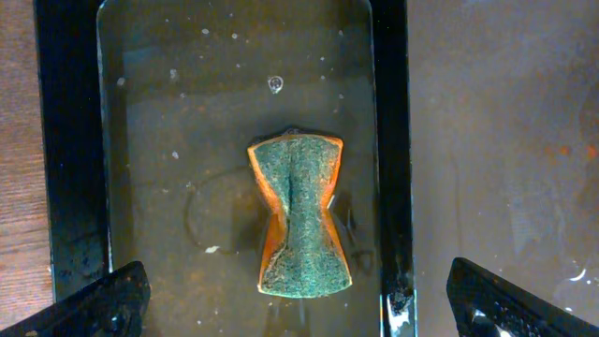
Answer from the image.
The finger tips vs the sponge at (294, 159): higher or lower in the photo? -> Lower
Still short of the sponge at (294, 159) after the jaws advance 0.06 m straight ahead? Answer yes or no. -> Yes
